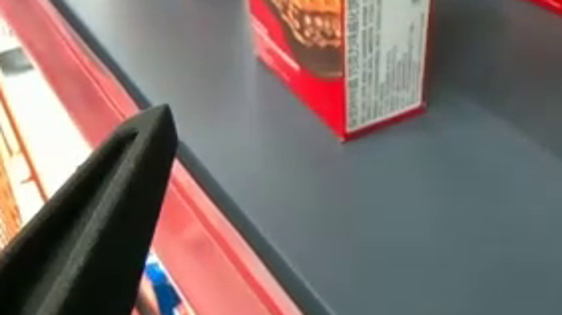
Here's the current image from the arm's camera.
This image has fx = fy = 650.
Input: Okay, the spot at column 214, row 204 versus the grey shelf located at column 549, row 312: which one's closer to the camera?
Output: grey shelf located at column 549, row 312
Input: Okay, the spot at column 212, row 18 versus the spot at column 285, row 142: which one's closer to the camera?
Output: spot at column 285, row 142
Input: Okay, the spot at column 369, row 118 versus the spot at column 126, row 166: which one's closer to the camera?
Output: spot at column 126, row 166
Input: Okay, the spot at column 194, row 210 versus the spot at column 110, row 8: which one's closer to the camera?
Output: spot at column 194, row 210
Input: What is the true 3D distance from the spot at column 214, row 204 to the grey shelf located at column 549, row 312? In inches, please. Round it. Leave out the unit.
Output: 6
Input: Give me the direct distance from the spot at column 369, row 118 to the spot at column 110, row 8. In inches, please. Round it. Leave out the unit.
Output: 8
